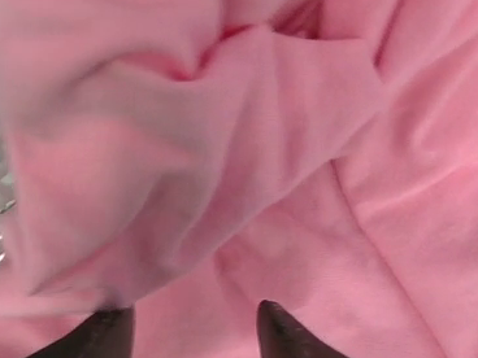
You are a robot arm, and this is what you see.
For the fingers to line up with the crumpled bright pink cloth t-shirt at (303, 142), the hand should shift 2.7 cm to the right.
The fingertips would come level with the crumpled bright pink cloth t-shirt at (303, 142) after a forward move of 1.9 cm.
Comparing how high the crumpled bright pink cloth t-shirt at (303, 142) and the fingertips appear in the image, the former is higher.
